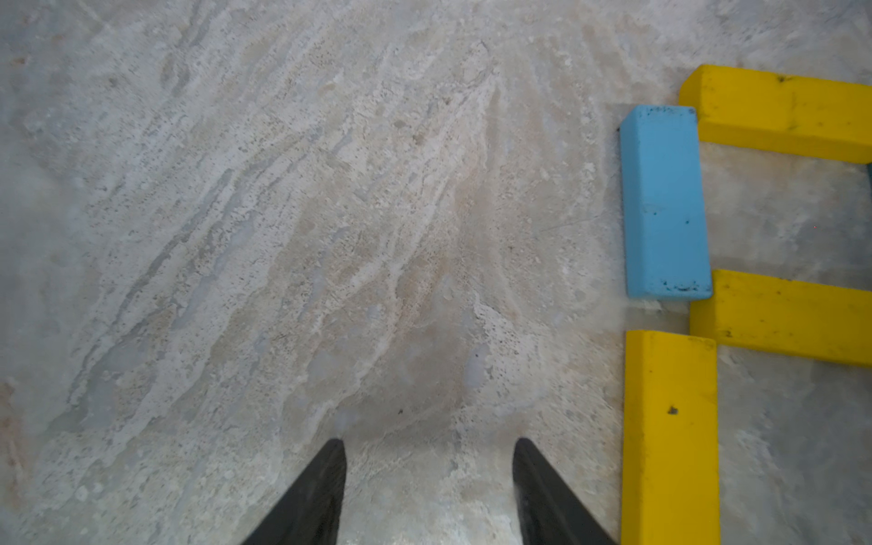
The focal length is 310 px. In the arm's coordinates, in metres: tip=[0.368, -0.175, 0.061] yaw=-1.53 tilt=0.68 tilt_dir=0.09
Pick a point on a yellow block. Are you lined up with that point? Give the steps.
Yellow block: pixel (761, 110)
Going straight down, the gripper lands at: (434, 416)
Error right in the picture ≈ 0.155 m
Error up in the picture ≈ 0.131 m
Picture right, in the arm's axes = (cos(yaw), sin(yaw)) = (cos(-1.53), sin(-1.53)) = (0.041, -0.999)
Picture up, in the arm's axes = (-sin(yaw), cos(yaw)) = (0.999, 0.041)
Move = error right · picture right + error up · picture up = 0.155 · (0.041, -0.999) + 0.131 · (0.999, 0.041) = (0.137, -0.149) m
Goal = tip + move = (0.368, -0.175) + (0.137, -0.149) = (0.505, -0.324) m
Distance to move = √(0.137² + (-0.149)²) = 0.202 m
Lined up (within 0.02 m)? 0.202 ≥ 0.02, so no
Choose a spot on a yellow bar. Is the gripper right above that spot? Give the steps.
Yellow bar: pixel (764, 313)
Going straight down, the gripper lands at: (434, 416)
Error right in the picture ≈ 0.141 m
Error up in the picture ≈ 0.042 m
Picture right, in the arm's axes = (cos(yaw), sin(yaw)) = (cos(-1.53), sin(-1.53)) = (0.041, -0.999)
Picture up, in the arm's axes = (-sin(yaw), cos(yaw)) = (0.999, 0.041)
Move = error right · picture right + error up · picture up = 0.141 · (0.041, -0.999) + 0.042 · (0.999, 0.041) = (0.048, -0.139) m
Goal = tip + move = (0.368, -0.175) + (0.048, -0.139) = (0.416, -0.314) m
Distance to move = √(0.048² + (-0.139)²) = 0.147 m
Lined up (within 0.02 m)? 0.147 ≥ 0.02, so no
